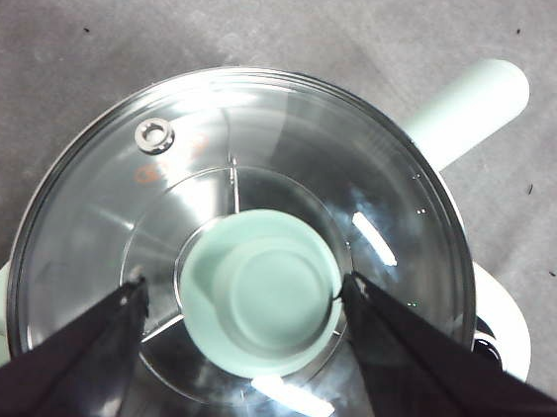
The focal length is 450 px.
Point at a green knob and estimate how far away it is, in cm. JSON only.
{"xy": [264, 287], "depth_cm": 11.2}
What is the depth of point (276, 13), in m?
0.333
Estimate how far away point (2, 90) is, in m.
0.297
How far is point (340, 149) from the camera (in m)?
0.172
